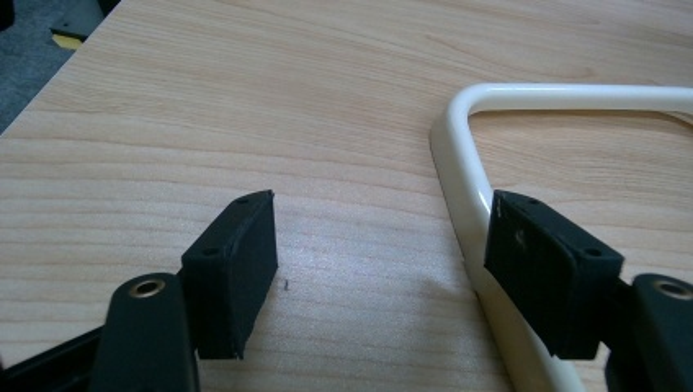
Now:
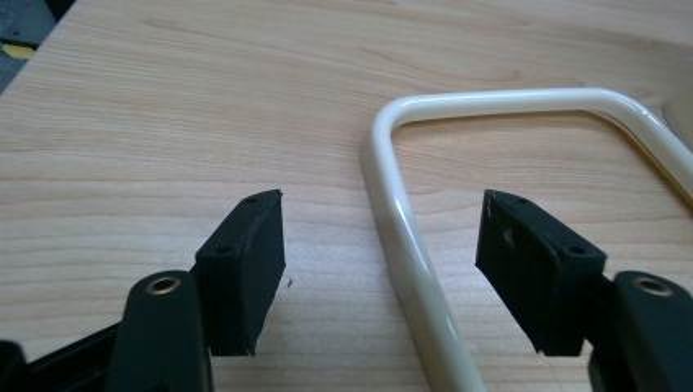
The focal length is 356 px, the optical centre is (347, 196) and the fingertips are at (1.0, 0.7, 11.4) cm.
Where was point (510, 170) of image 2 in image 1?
[589, 170]
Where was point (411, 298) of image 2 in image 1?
[489, 294]
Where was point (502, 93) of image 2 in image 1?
[582, 87]
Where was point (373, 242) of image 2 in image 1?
[446, 232]
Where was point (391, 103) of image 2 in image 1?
[466, 89]
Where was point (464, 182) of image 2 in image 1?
[541, 177]
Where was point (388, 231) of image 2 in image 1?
[466, 221]
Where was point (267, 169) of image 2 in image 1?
[333, 148]
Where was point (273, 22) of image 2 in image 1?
[337, 5]
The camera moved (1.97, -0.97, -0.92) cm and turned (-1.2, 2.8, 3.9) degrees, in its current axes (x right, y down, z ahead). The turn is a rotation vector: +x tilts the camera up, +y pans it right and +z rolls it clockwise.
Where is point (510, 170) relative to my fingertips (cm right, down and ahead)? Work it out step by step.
In image 1: (589, 170)
Lens distortion: small
Without the rotation = (589, 170) rotated by (1.2, -2.8, -3.9) degrees = (562, 148)
Shift in x = 562 - 510 = 52 px
Pixels from centre = 562 - 347 = 215 px
Depth = (focal length · move right - pixels from centre · move ahead) / shift = (356 · 1.97 - 215 · (-0.92)) / 52 = (701.32 - (-197.8)) / 52 = 899.12 / 52 = 17.3 cm
Right of the camera = (x - centre x) · depth / focal length = (510 - 347) · 17.3 / 356 = 7.9 cm
Down from the camera = (y - centre y) · depth / focal length = (170 - 196) · 17.3 / 356 = -1.3 cm
Offset = (right, down, depth) - fingertips = (7.9, -1.3, 17.3) - (1.0, 0.7, 11.4) = (6.9, -2.0, 5.9) cm
Between the fingers? no
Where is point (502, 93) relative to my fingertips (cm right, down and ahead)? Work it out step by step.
In image 1: (582, 87)
Lens distortion: small
Without the rotation = (582, 87) rotated by (1.2, -2.8, -3.9) degrees = (551, 67)
Shift in x = 551 - 502 = 49 px
Pixels from centre = 551 - 347 = 204 px
Depth = (focal length · move right - pixels from centre · move ahead) / shift = (356 · 1.97 - 204 · (-0.92)) / 49 = (701.32 - (-187.68)) / 49 = 889 / 49 = 18.1 cm
Right of the camera = (x - centre x) · depth / focal length = (502 - 347) · 18.1 / 356 = 7.9 cm
Down from the camera = (y - centre y) · depth / focal length = (93 - 196) · 18.1 / 356 = -5.2 cm
Offset = (right, down, depth) - fingertips = (7.9, -5.2, 18.1) - (1.0, 0.7, 11.4) = (6.9, -5.9, 6.7) cm
Between the fingers? no
